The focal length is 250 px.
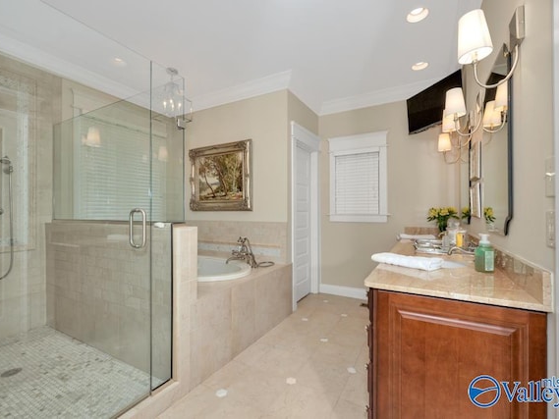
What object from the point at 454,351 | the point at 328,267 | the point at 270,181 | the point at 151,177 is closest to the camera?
the point at 454,351

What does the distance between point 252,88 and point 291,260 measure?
2.20 meters

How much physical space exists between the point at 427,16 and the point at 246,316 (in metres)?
3.01

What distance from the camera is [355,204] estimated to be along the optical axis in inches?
141

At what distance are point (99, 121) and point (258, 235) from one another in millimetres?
1968

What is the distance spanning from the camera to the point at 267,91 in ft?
10.2

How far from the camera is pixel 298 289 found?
3395 millimetres

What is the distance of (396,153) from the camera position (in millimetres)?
3354

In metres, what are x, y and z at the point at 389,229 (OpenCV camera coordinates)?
(1.47, 0.26, 3.39)

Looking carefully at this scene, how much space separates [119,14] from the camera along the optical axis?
6.81 feet

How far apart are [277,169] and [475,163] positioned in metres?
1.90

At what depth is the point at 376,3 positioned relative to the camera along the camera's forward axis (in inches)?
78.5

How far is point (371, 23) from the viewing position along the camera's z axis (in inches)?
86.9

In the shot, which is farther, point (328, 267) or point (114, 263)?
point (328, 267)

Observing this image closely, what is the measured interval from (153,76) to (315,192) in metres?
2.51

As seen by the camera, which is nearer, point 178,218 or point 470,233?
point 178,218

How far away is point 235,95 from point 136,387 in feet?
10.4

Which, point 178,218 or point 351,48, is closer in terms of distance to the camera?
point 178,218

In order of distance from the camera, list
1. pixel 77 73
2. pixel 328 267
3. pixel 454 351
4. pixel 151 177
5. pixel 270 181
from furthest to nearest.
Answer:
1. pixel 328 267
2. pixel 270 181
3. pixel 77 73
4. pixel 151 177
5. pixel 454 351

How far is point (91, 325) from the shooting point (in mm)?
2033

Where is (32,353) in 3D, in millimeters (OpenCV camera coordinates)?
(-1725, 1009, 1739)

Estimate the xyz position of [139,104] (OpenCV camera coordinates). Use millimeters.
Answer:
(-1143, -855, 2034)

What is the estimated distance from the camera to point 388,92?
3.35 m
